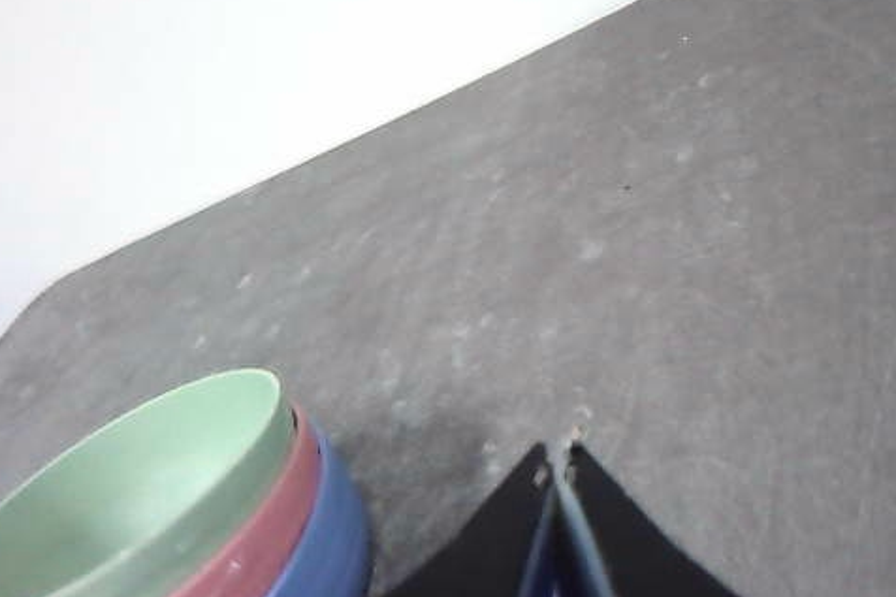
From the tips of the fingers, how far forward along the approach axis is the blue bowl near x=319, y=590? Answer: about 162mm
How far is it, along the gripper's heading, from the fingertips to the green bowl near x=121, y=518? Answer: about 233mm
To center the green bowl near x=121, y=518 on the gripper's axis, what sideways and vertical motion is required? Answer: left: 211mm, then down: 176mm
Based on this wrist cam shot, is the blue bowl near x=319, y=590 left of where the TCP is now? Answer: yes
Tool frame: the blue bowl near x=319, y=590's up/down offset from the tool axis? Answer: down: 160mm
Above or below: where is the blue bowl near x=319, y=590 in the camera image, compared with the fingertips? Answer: below
